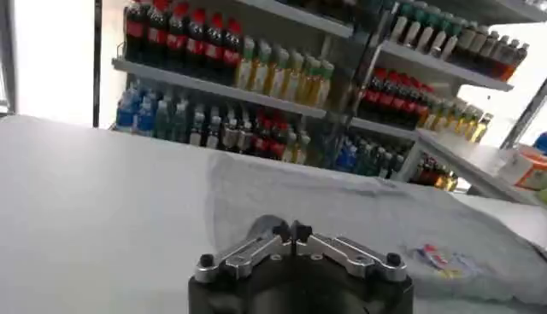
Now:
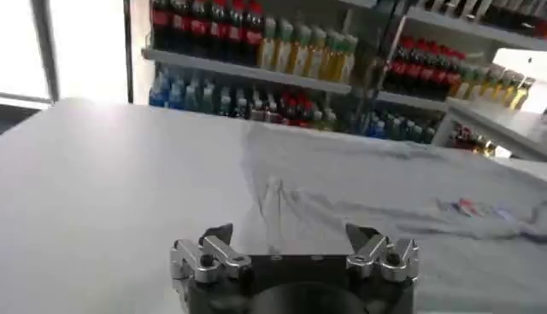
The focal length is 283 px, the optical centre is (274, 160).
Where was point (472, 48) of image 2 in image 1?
[438, 82]
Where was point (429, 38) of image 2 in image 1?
[400, 71]
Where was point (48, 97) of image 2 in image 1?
[4, 99]
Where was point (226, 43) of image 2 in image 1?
[202, 60]
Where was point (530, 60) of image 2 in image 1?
[489, 97]
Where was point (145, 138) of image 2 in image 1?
[98, 170]
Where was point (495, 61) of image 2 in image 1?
[459, 96]
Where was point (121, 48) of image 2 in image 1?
[90, 57]
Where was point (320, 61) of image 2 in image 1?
[296, 85]
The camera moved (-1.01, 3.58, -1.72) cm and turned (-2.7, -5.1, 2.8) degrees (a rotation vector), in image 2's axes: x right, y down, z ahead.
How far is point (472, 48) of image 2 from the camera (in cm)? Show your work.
Match in image 1: (438, 82)
Lens distortion: small
With the camera's turn undone = (438, 82) rotated by (2.7, 5.1, -2.8) degrees = (472, 53)
Parallax in y = 53 - 48 = 5 px, too small to triangulate
Depth by eye ≈ 163.8 cm
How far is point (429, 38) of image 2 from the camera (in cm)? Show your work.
Match in image 1: (400, 71)
Lens distortion: small
With the camera's turn undone = (400, 71) rotated by (2.7, 5.1, -2.8) degrees = (429, 45)
Parallax in y = 45 - 38 = 7 px, too small to triangulate
Depth by eye ≈ 154.8 cm
